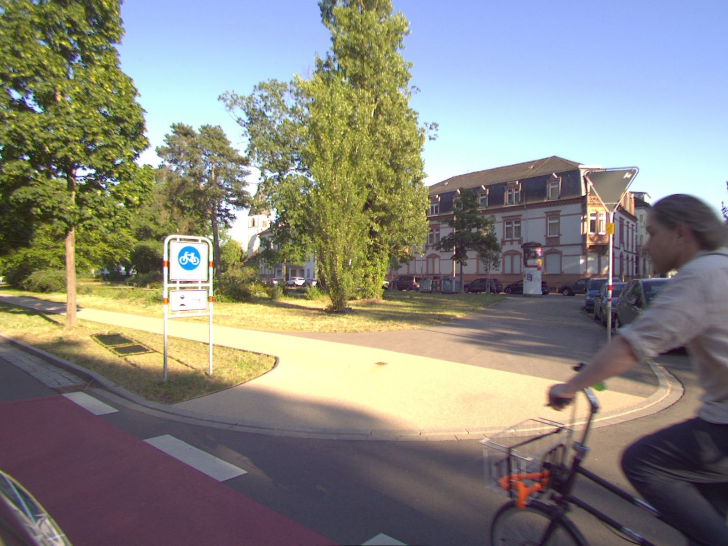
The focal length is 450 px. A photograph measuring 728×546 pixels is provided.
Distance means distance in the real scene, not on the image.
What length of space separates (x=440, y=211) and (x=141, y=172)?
4759 cm

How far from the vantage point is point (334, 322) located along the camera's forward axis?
13194 mm

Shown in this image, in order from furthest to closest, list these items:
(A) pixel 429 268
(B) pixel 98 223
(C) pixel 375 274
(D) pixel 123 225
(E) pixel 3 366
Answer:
(A) pixel 429 268, (C) pixel 375 274, (D) pixel 123 225, (B) pixel 98 223, (E) pixel 3 366

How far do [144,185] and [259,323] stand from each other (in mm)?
4940

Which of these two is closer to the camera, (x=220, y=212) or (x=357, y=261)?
(x=357, y=261)

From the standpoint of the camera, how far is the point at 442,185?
203ft

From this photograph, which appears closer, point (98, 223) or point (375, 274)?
point (98, 223)

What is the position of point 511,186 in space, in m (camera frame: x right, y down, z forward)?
(16.48, -9.35, 50.10)

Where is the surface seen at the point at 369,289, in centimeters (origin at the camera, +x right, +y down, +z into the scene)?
(31, 80, 2230)

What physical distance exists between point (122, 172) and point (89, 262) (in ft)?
108

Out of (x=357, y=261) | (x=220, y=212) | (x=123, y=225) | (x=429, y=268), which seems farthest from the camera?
(x=220, y=212)

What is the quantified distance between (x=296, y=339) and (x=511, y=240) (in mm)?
43803

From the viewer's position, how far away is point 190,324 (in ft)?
45.3

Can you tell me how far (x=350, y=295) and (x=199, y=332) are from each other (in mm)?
5710

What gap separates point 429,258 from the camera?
195 feet

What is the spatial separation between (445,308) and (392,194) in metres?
5.80

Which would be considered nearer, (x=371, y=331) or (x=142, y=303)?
(x=371, y=331)

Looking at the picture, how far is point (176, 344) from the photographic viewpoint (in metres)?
10.3

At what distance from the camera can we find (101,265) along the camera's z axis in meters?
47.3

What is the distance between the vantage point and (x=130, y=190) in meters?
12.4

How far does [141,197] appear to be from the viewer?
42.4ft

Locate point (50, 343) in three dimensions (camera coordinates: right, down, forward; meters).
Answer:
(-6.95, 1.53, 10.32)

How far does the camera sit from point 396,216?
21.5 m
